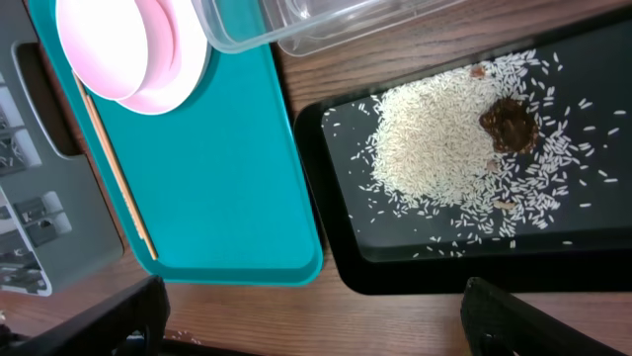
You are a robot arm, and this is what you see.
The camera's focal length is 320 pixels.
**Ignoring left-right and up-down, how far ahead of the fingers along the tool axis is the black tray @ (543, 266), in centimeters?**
14.0 centimeters.

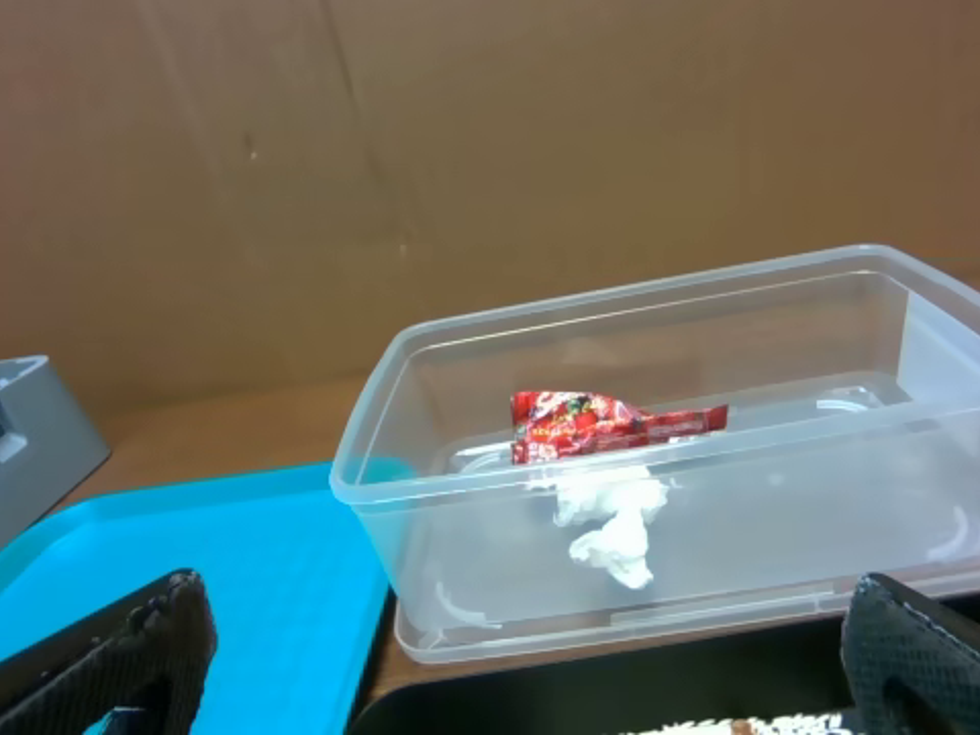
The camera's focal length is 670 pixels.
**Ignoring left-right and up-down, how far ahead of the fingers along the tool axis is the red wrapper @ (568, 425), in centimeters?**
28.8 centimeters.

